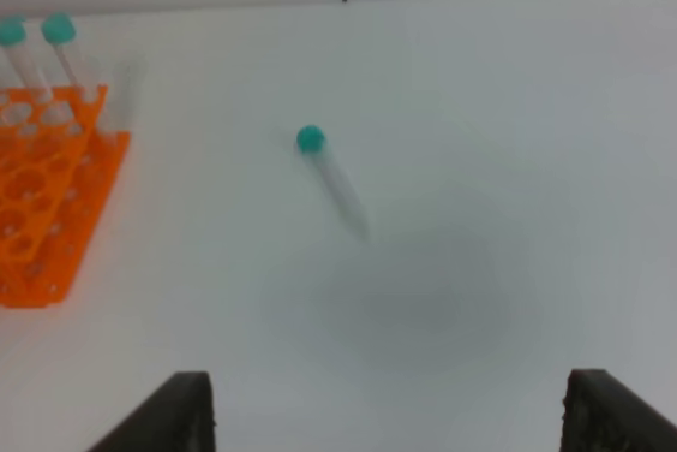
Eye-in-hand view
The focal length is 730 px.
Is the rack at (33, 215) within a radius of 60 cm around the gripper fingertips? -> Yes.
